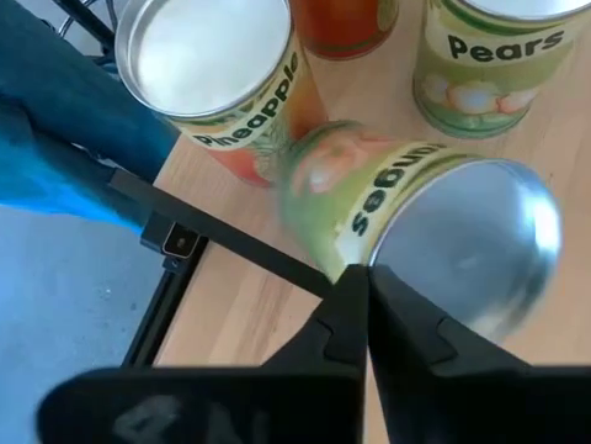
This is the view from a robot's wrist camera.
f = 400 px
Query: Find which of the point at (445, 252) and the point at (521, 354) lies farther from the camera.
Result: point at (521, 354)
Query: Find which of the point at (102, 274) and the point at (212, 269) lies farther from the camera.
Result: point at (102, 274)
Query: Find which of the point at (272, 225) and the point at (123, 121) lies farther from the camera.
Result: point at (123, 121)
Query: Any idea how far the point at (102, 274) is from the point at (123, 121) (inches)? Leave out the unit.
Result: 26.8
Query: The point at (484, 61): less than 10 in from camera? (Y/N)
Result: Y
